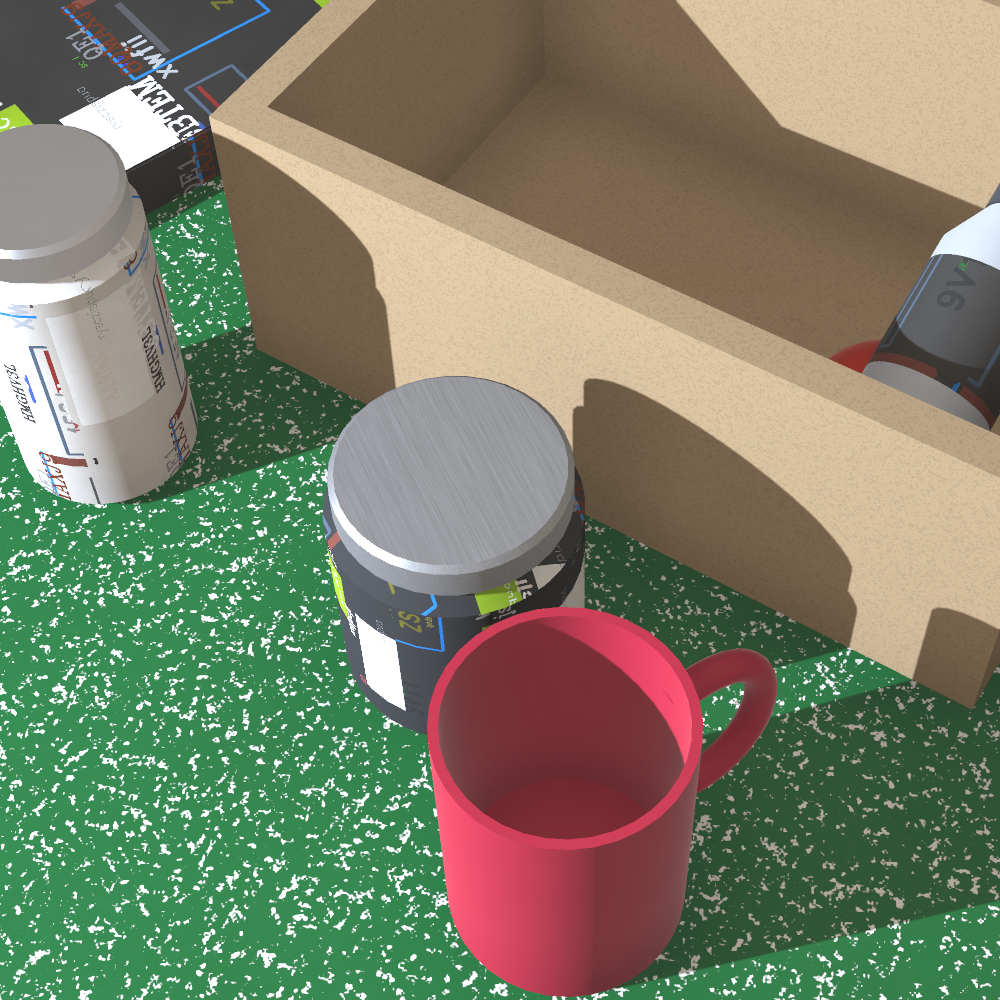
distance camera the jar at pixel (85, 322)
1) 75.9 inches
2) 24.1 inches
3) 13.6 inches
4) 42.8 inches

2)

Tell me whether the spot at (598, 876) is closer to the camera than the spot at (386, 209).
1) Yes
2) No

1)

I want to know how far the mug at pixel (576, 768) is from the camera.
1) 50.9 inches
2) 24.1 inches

2)

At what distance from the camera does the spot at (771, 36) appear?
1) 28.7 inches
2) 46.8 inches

1)

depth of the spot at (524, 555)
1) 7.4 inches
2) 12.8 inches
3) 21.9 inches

3)

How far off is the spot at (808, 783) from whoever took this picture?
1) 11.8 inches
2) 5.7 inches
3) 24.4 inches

3)

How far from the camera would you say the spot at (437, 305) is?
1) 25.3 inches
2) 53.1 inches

1)

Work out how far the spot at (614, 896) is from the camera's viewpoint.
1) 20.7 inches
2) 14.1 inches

1)

